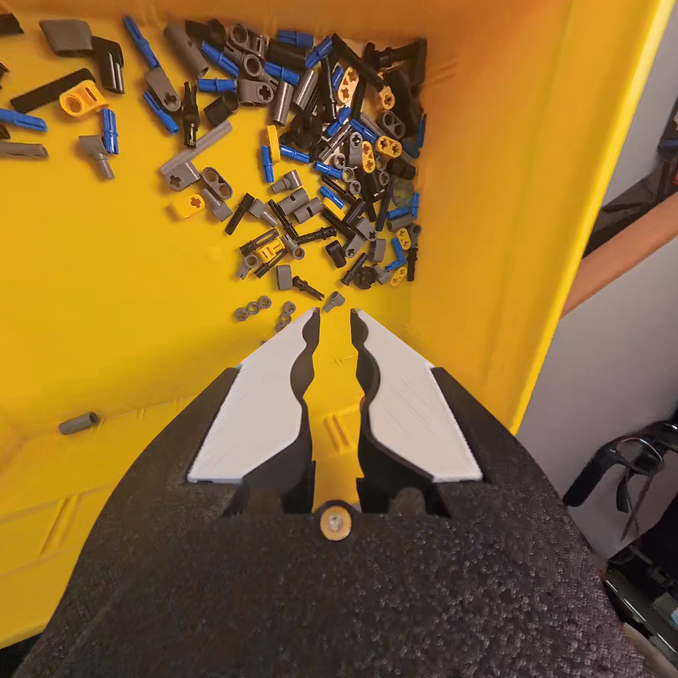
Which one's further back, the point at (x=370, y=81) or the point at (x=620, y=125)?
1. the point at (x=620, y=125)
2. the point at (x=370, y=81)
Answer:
2. the point at (x=370, y=81)
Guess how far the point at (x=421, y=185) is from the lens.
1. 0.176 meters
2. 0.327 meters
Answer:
1. 0.176 meters
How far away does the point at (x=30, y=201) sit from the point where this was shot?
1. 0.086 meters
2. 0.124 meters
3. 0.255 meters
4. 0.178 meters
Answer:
2. 0.124 meters
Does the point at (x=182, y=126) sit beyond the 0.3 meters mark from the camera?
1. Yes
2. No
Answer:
2. No
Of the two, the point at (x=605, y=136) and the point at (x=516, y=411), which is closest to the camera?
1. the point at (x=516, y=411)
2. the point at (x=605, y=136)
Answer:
2. the point at (x=605, y=136)
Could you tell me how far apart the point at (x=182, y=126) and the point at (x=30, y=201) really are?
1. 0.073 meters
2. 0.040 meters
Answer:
1. 0.073 meters
